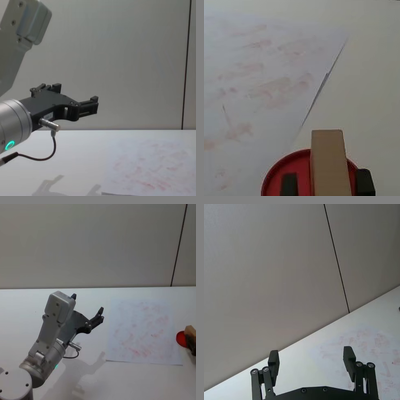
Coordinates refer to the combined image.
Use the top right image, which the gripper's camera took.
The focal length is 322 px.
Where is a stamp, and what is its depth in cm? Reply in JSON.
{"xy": [328, 175], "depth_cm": 16.3}
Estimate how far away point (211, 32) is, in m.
0.347
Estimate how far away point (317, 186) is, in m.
0.160
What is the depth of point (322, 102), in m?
0.266
